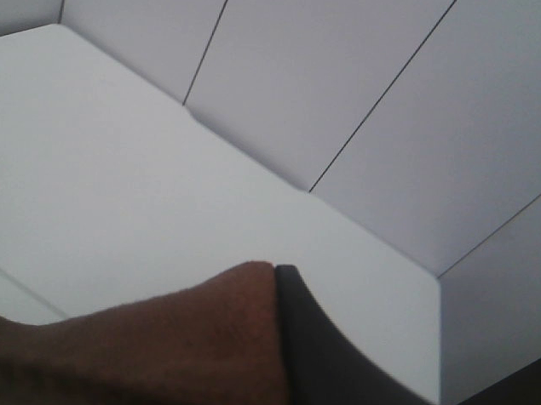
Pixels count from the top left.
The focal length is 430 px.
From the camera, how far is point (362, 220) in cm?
73 cm.
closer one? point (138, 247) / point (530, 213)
Point (138, 247).
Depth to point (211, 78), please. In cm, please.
69 cm.
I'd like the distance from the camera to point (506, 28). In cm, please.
52 cm.
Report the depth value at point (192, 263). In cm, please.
51 cm.
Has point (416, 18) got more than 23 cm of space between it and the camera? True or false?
True.
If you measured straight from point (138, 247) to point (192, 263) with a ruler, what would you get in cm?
6 cm.
